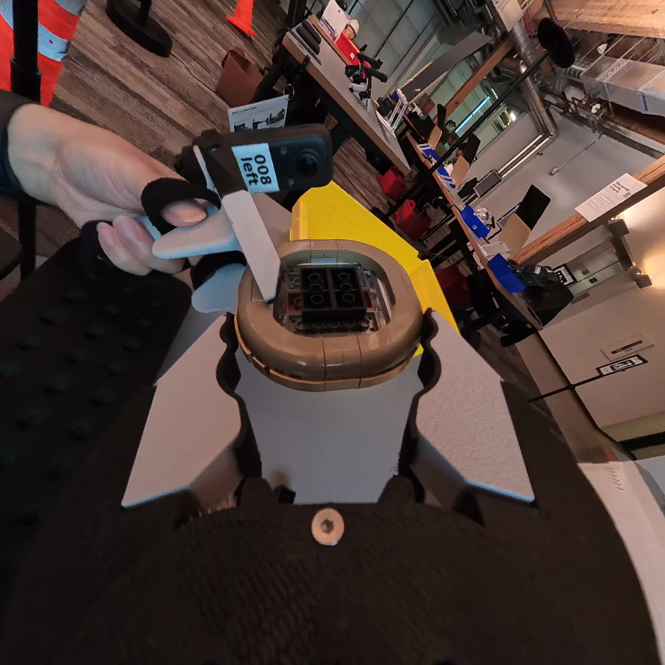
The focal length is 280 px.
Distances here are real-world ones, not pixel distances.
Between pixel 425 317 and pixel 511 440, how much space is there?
0.211 feet

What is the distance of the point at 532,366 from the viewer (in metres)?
4.791

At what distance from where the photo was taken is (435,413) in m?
0.077

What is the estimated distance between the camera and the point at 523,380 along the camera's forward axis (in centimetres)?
389.5

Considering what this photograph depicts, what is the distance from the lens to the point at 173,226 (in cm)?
15.8

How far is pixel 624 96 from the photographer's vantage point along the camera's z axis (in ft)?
11.117

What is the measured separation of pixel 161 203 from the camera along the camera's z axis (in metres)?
0.148

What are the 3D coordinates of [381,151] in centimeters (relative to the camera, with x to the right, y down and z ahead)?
(23.9, -89.2, 137.3)

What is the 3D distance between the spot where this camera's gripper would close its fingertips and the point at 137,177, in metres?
0.137

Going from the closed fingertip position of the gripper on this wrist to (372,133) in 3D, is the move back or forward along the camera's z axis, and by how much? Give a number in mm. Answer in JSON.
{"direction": "forward", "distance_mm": 1128}

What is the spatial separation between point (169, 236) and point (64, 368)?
0.114 m

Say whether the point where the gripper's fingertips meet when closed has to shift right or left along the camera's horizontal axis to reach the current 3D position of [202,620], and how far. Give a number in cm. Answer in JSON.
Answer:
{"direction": "left", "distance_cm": 1.7}

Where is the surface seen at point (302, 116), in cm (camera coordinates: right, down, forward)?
(-15.8, -115.2, 148.5)

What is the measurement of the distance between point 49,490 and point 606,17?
6.642 metres

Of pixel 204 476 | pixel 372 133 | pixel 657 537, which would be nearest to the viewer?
pixel 204 476

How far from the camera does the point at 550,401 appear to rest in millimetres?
4359

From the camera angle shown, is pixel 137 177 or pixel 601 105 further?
pixel 601 105

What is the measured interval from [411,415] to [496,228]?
4849mm

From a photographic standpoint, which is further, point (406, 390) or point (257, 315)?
point (406, 390)

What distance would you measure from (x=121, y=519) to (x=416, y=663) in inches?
2.22

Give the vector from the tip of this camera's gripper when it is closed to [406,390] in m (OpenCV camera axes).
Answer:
(0.125, 0.111, 0.314)

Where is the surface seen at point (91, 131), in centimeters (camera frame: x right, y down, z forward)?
(-14.9, -12.5, 17.3)

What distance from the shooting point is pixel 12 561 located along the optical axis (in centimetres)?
13.0

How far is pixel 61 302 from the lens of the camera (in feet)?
0.640

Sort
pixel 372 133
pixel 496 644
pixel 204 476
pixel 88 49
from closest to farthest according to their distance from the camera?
pixel 496 644 < pixel 204 476 < pixel 372 133 < pixel 88 49

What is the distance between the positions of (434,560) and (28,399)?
0.731 ft

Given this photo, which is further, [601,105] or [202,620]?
[601,105]
